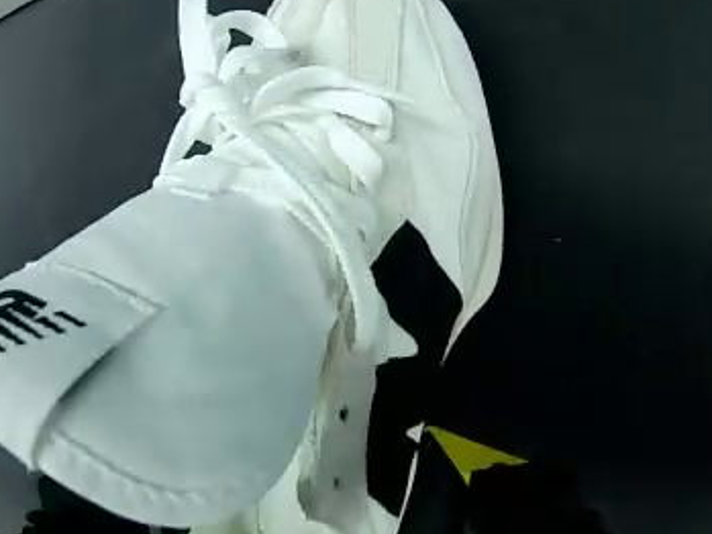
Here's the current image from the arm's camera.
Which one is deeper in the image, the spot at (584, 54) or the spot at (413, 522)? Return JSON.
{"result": "spot at (413, 522)"}

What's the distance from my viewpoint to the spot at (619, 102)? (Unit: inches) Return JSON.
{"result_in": 6.2}

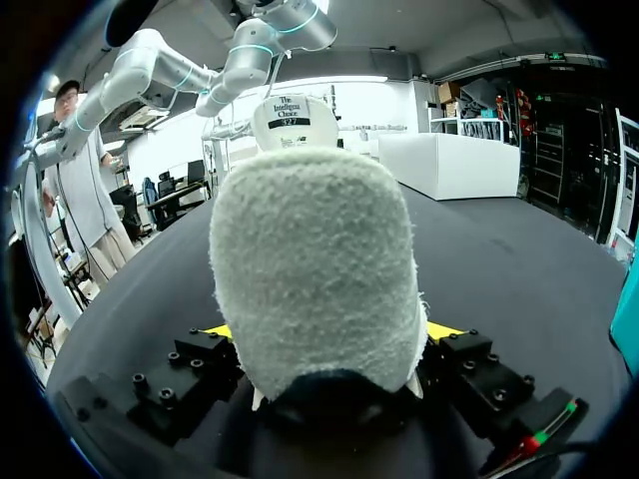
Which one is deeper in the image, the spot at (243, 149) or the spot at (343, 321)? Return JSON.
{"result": "spot at (243, 149)"}

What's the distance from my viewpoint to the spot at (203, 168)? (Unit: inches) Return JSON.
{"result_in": 72.9}

